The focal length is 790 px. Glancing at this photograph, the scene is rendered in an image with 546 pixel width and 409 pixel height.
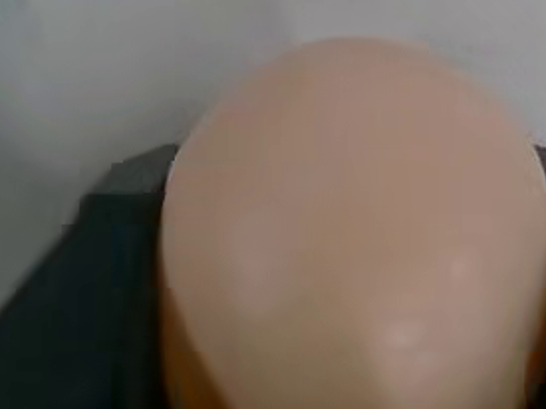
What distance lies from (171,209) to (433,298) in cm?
2.5

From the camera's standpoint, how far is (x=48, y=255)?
0.070 metres

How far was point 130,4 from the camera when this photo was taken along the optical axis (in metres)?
0.132

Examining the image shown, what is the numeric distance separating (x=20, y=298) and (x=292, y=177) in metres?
0.025

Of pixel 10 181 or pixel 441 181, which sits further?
pixel 10 181

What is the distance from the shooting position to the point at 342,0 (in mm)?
138

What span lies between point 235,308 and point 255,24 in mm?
77

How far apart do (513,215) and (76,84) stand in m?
0.075

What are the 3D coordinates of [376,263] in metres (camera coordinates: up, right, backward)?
(-0.005, 0.008, -0.064)

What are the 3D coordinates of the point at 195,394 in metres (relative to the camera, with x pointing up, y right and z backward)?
(-0.016, -0.007, -0.069)

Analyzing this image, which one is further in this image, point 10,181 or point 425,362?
point 10,181

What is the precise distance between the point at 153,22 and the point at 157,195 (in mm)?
60

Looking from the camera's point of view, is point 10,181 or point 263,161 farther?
point 10,181

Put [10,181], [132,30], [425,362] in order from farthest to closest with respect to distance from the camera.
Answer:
[132,30] → [10,181] → [425,362]

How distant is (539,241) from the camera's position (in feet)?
0.230

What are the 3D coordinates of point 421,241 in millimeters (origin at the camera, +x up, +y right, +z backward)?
(-3, 12, -65)

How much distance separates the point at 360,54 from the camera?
0.079 meters

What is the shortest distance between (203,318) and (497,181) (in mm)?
28

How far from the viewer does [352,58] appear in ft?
0.255

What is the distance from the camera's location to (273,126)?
0.071 meters

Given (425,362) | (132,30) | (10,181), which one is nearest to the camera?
(425,362)

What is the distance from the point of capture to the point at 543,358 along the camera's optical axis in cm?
7.1

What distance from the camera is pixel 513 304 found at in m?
0.067
